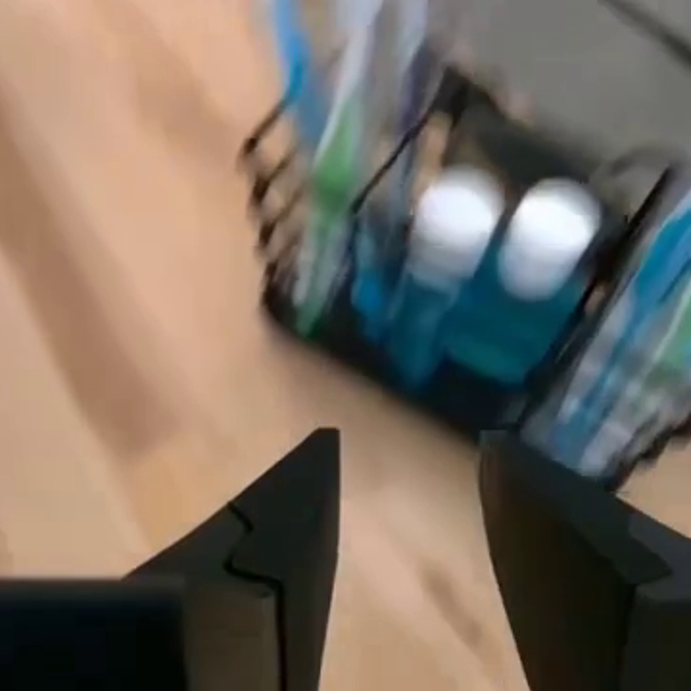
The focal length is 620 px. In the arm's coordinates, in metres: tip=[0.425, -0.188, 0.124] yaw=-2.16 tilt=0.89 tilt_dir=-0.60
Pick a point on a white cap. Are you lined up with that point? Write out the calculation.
White cap: at (557, 217)
Where the gripper would land if it went straight down: (373, 585)
Error right in the picture ≈ 0.048 m
Error up in the picture ≈ 0.083 m
Picture right, in the arm's axes = (cos(yaw), sin(yaw)) = (cos(-2.16), sin(-2.16)) = (-0.556, -0.831)
Picture up, in the arm's axes = (-sin(yaw), cos(yaw)) = (0.831, -0.556)
Move = error right · picture right + error up · picture up = 0.048 · (-0.556, -0.831) + 0.083 · (0.831, -0.556) = (0.042, -0.086) m
New position = tip + move = (0.425, -0.188) + (0.042, -0.086) = (0.467, -0.274) m
Distance to move = √(0.042² + (-0.086)²) = 0.096 m
Lined up (within 0.02 m)? 0.096 ≥ 0.02, so no
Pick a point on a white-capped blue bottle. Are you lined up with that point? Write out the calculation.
White-capped blue bottle: at (459, 208)
Where the gripper would land if it went straight down: (373, 585)
Error right in the picture ≈ 0.019 m
Error up in the picture ≈ 0.083 m
Picture right, in the arm's axes = (cos(yaw), sin(yaw)) = (cos(-2.16), sin(-2.16)) = (-0.556, -0.831)
Picture up, in the arm's axes = (-sin(yaw), cos(yaw)) = (0.831, -0.556)
Move = error right · picture right + error up · picture up = 0.019 · (-0.556, -0.831) + 0.083 · (0.831, -0.556) = (0.058, -0.062) m
New position = tip + move = (0.425, -0.188) + (0.058, -0.062) = (0.483, -0.250) m
Distance to move = √(0.058² + (-0.062)²) = 0.085 m
Lined up (within 0.02 m)? 0.085 ≥ 0.02, so no
